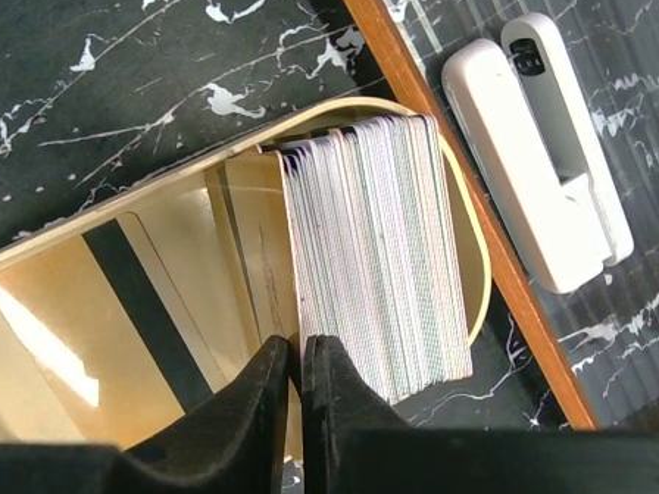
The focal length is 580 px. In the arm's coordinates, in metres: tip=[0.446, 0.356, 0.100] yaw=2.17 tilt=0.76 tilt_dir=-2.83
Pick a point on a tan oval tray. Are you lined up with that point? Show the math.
Tan oval tray: pixel (21, 347)
Spot straight below the gripper: (288, 332)
Offset right in the image ≈ -0.081 m
Offset up in the image ≈ -0.015 m
Image right, in the arm's axes = (cos(yaw), sin(yaw)) = (cos(2.17), sin(2.17)) = (-0.564, 0.826)
Image up, in the arm's axes = (-sin(yaw), cos(yaw)) = (-0.826, -0.564)
Move = offset right × image right + offset up × image up = -0.081 × (-0.564, 0.826) + (-0.015) × (-0.826, -0.564) = (0.058, -0.058) m
Goal = tip + move = (0.446, 0.356) + (0.058, -0.058) = (0.504, 0.298) m
Distance to move = √(0.058² + (-0.058)²) = 0.082 m
Lined up (within 0.02 m)? 0.082 ≥ 0.02, so no
